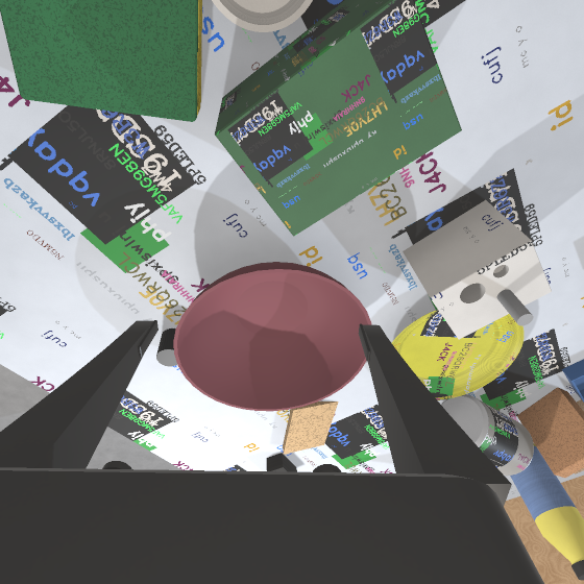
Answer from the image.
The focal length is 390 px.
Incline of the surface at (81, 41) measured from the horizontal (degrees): 0
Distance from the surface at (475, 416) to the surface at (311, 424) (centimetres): 19.9
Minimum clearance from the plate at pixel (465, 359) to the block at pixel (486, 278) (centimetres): 0.8
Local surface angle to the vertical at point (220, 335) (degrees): 49
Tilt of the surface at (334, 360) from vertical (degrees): 30
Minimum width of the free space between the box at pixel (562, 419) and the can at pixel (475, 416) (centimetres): 1.4
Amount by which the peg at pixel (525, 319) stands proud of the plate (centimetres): 3.0
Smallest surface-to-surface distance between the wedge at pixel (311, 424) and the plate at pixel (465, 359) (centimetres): 7.3
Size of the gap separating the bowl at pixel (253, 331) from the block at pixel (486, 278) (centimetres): 5.0
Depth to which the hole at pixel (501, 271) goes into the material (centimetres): 0.6
